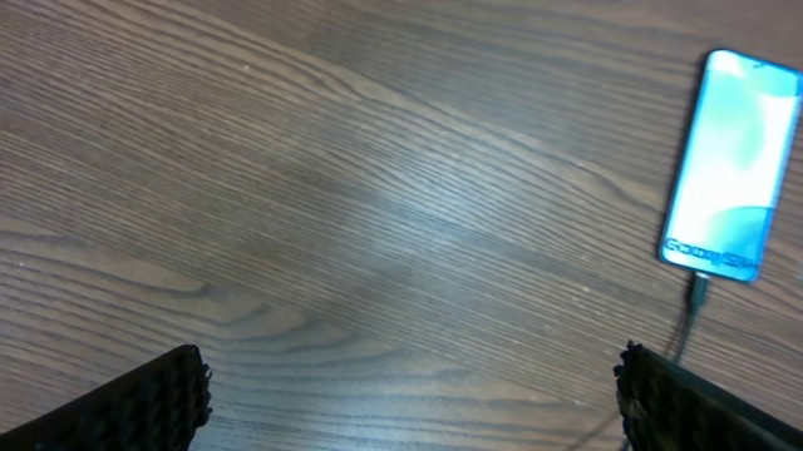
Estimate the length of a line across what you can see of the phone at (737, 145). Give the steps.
Actual size ≈ 15.5 cm
Edge pixels: (706, 271), (759, 60)
Size in pixels = √((759 − 706)² + (271 − 60)²) = 218 px
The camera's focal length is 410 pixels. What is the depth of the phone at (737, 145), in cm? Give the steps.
Depth = focal length × actual size ÷ size in pixels = 410 × 15.5 ÷ 218 = 29.2 cm
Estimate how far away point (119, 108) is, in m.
0.254
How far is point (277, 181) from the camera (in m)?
0.264
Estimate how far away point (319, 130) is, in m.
0.266
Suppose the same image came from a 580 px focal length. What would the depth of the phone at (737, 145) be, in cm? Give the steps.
Depth = focal length × actual size ÷ size in pixels = 580 × 15.5 ÷ 218 = 41.2 cm
